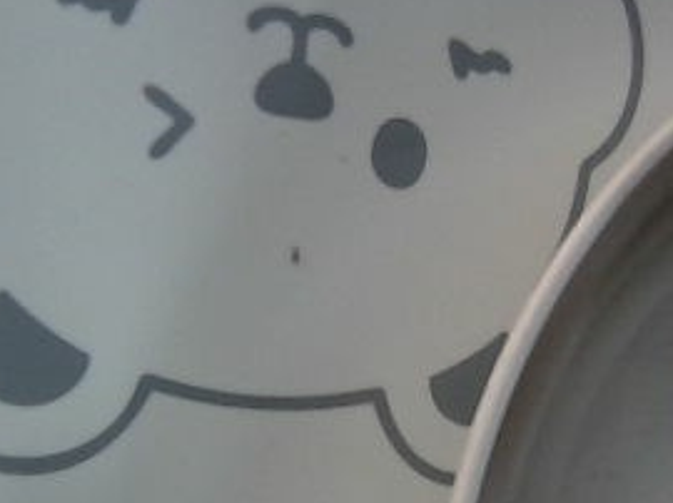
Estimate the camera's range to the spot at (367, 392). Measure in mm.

Looks like 183 mm.

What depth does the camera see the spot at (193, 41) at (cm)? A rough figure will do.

It's 17 cm away.

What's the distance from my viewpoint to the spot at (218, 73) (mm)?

Close to 176 mm.

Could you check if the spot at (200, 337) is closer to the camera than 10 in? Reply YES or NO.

YES

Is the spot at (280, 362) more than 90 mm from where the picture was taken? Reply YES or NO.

YES

